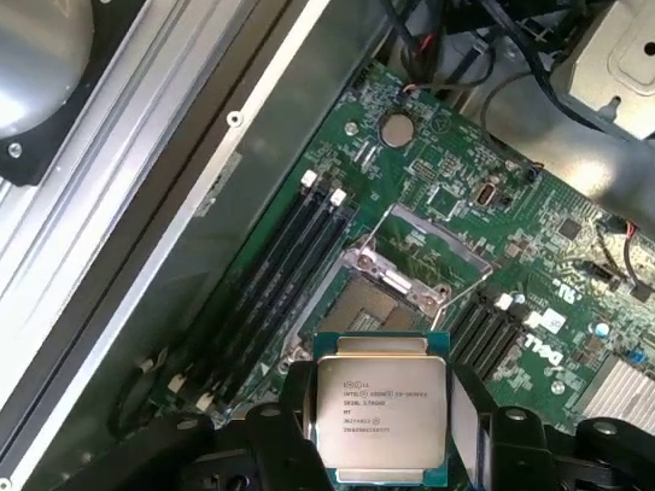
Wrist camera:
Could you check if the cpu cover at (x=420, y=255) is closer to the camera than 50 centimeters? Return a boolean.
True
Point (x=559, y=369) vs point (x=104, y=351), which is nearer the lens?
Point (x=104, y=351)
Which is closer to the camera if you compare point (x=59, y=34) and point (x=163, y=425)?
Point (x=163, y=425)
Give the 3D distance separating point (x=559, y=369) and the cpu cover at (x=420, y=255).
11.1 centimeters
What is the true 3D distance from point (x=104, y=351) to point (x=424, y=107)?
22.2 centimeters
How far from the camera would you say point (x=449, y=378) is?
13.8 centimeters
